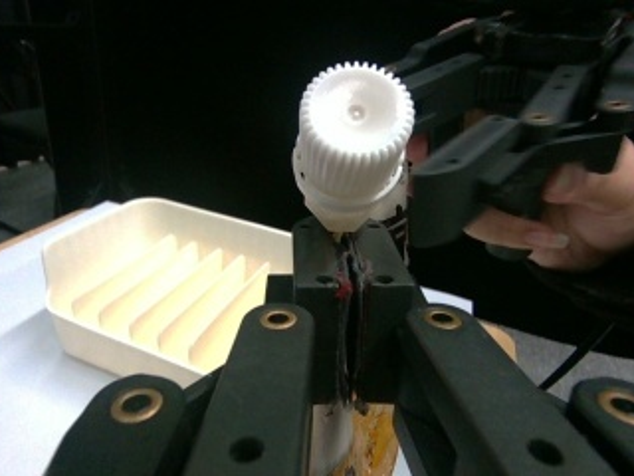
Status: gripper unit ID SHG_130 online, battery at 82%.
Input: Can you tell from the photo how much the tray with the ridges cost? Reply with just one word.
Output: Unknown
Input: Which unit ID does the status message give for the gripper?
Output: The gripper's unit ID is SHG_130.
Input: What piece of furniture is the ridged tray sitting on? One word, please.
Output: Table
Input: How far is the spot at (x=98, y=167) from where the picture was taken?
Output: Somewhere near 132 centimetres.
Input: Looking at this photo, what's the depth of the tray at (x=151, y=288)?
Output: Looks like 34 centimetres.
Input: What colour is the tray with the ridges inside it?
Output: Cream or off-white
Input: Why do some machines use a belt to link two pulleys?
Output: A belt carries turning motion from one pulley to the other, even when they are some way apart.
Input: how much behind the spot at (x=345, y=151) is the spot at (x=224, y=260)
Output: I'd say 32 centimetres.
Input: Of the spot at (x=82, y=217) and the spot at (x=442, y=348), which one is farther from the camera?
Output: The spot at (x=82, y=217) is further away.
